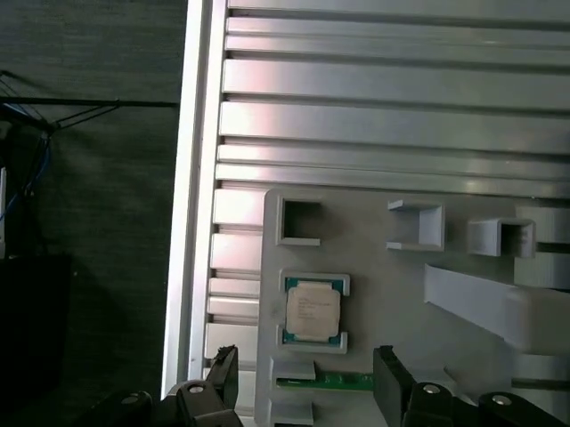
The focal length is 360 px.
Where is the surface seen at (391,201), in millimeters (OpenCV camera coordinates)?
(94, -14, 306)

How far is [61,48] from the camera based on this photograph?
47.96 inches

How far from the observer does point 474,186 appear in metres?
0.310

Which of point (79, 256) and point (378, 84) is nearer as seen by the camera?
point (378, 84)

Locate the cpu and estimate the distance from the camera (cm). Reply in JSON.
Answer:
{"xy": [313, 311], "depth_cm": 28.8}

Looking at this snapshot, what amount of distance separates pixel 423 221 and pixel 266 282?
5.58 inches

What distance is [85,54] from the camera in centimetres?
121.3

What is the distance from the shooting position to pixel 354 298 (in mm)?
302

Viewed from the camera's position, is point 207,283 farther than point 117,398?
Yes

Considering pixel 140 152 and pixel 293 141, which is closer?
pixel 293 141

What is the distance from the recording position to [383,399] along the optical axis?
0.418 ft

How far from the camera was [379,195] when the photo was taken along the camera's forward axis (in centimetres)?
30.6

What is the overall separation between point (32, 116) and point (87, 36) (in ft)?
1.276

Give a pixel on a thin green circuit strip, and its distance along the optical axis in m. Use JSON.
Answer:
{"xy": [325, 382], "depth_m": 0.280}

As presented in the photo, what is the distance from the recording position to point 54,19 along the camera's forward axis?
1225mm

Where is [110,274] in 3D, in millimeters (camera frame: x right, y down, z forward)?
(-566, 188, 1153)

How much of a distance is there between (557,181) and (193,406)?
1.157ft

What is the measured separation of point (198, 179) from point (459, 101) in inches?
9.63

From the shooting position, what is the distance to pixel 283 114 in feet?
1.040
